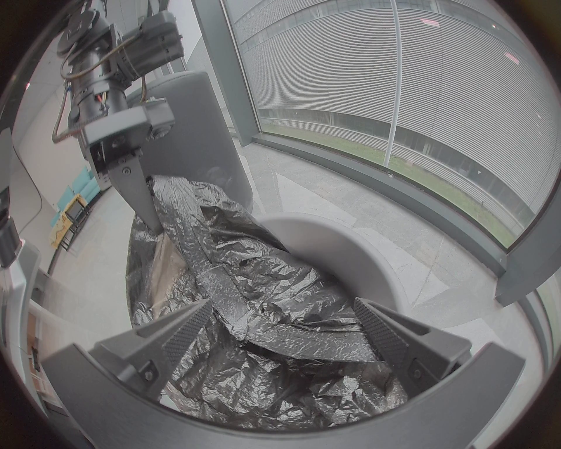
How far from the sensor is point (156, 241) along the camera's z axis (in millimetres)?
114

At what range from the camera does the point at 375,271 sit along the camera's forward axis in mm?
127

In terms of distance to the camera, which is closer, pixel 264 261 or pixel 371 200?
pixel 264 261

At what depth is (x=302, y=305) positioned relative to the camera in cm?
13.1

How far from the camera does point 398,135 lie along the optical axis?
13.77 inches

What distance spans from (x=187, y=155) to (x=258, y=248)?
25.0cm

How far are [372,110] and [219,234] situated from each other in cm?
56.1

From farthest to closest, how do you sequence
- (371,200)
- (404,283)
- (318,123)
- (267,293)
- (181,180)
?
(318,123) → (371,200) → (404,283) → (267,293) → (181,180)

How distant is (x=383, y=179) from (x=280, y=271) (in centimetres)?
49.1

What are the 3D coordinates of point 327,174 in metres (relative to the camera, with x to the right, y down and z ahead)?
(0.190, -0.202, 0.573)

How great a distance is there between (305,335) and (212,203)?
0.433 ft

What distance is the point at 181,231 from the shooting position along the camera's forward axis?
0.103 meters

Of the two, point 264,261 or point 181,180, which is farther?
point 264,261

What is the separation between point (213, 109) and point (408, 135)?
0.527m

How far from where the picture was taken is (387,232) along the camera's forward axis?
369 millimetres

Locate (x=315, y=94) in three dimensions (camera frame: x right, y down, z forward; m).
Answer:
(0.139, -0.515, 0.473)

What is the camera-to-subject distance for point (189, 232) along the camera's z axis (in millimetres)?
107

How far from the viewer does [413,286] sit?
0.268 m

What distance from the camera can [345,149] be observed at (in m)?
0.553

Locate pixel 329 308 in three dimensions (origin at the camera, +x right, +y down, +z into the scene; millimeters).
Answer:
(49, 82, 134)

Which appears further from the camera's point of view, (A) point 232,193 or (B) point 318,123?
(B) point 318,123

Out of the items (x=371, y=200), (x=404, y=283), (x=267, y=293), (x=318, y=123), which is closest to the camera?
(x=267, y=293)

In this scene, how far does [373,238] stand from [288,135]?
69.3cm
